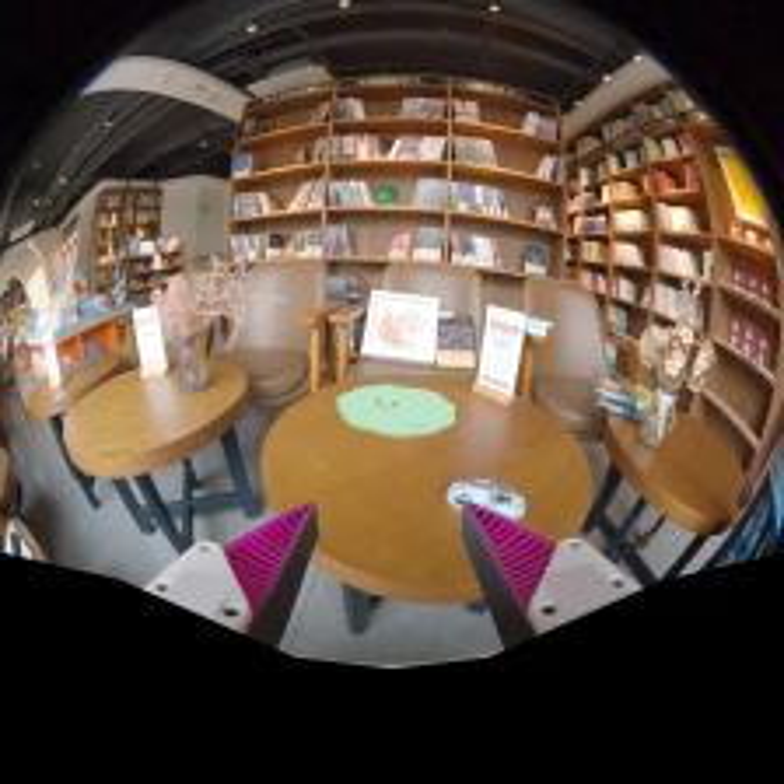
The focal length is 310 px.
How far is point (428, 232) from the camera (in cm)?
197.0
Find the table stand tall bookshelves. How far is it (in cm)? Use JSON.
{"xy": [393, 183], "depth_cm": 201.6}
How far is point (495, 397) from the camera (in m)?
0.72
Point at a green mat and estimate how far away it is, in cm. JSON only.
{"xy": [397, 411], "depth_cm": 63.9}
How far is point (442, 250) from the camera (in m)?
2.03
